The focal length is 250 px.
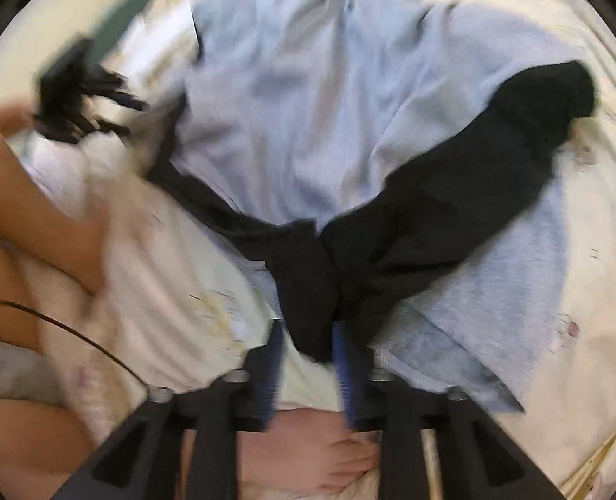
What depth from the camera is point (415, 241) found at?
111 mm

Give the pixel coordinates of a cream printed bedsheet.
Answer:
(586, 248)

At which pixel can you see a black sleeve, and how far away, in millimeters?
(450,215), 108 millimeters

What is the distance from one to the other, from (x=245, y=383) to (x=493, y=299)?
11.9 centimetres

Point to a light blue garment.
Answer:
(298, 121)

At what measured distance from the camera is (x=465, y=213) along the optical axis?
105 millimetres

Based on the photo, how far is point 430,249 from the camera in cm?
11.0

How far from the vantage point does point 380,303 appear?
11.8 cm

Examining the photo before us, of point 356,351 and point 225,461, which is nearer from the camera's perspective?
point 225,461

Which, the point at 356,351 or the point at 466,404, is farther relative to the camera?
the point at 356,351

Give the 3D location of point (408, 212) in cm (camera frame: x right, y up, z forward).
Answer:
(4.7, 1.8, 11.4)

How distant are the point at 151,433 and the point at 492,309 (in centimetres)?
15.0

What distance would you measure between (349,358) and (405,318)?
4.5 cm

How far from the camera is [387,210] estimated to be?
116mm

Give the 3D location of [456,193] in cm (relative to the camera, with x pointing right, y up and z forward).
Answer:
(7.2, 2.8, 10.8)

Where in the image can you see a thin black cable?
(79, 335)

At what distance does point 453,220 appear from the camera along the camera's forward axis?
0.107 meters

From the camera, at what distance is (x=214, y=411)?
0.199 ft

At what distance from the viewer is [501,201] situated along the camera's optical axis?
0.334 feet

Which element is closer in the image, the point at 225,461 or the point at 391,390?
the point at 225,461
